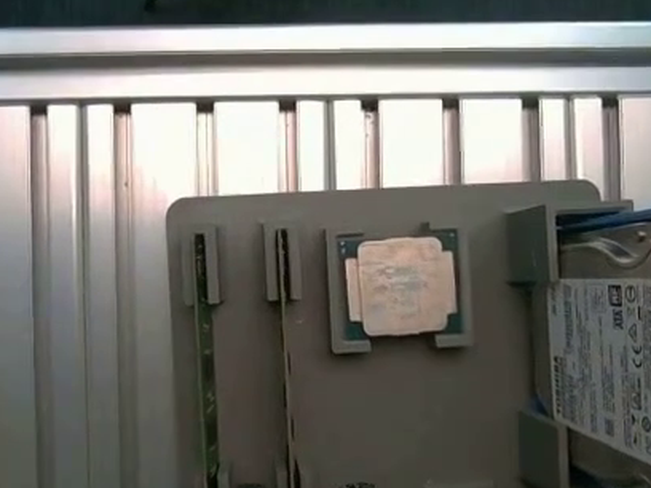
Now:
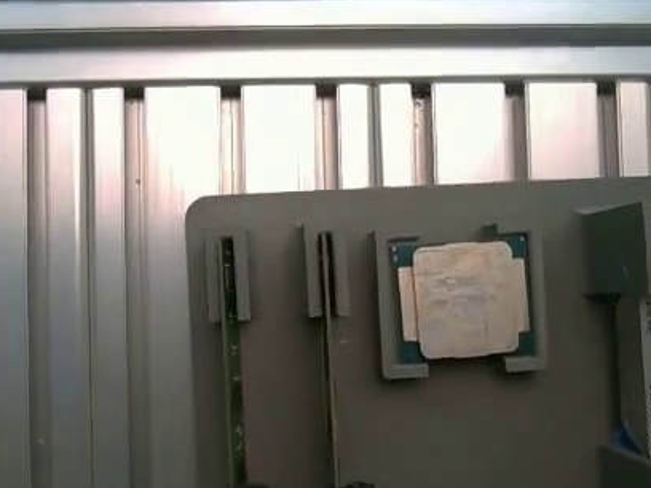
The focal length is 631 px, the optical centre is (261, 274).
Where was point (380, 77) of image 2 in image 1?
[334, 94]
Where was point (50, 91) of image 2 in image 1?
[50, 107]
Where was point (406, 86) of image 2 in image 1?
[356, 102]
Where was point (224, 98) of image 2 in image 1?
[199, 112]
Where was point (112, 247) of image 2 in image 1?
[104, 242]
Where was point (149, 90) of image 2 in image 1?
[135, 105]
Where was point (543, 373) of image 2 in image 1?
[469, 349]
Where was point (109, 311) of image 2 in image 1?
[101, 296]
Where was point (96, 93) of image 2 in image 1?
[90, 108]
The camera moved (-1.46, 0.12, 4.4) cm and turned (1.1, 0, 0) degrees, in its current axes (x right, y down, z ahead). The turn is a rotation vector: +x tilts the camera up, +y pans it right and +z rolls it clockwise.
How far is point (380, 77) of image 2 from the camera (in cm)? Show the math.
Match in image 1: (334, 94)
Lens distortion: small
With the camera's turn undone = (334, 94) rotated by (-1.1, 0, 0) degrees = (334, 107)
Shift in x = 334 - 380 = -46 px
Pixels from centre = 334 - 261 = 73 px
Depth = (focal length · move right - pixels from centre · move ahead) / shift = (631 · (-1.46) - 73 · 4.4) / (-46) = (-921.26 - 321.2) / (-46) = -1242.46 / (-46) = 27.0 cm
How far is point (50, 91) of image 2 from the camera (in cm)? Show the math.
Match in image 1: (50, 107)
Lens distortion: small
With the camera's turn undone = (50, 107) rotated by (-1.1, 0, 0) degrees = (51, 120)
Shift in y = 120 - 91 = 29 px
Pixels from centre = 120 - 274 = -154 px
Depth = (focal length · move down - pixels from centre · move ahead) / shift = (631 · 0.12 - (-154) · 4.4) / 29 = (75.72 - (-677.6)) / 29 = 753.32 / 29 = 26.0 cm
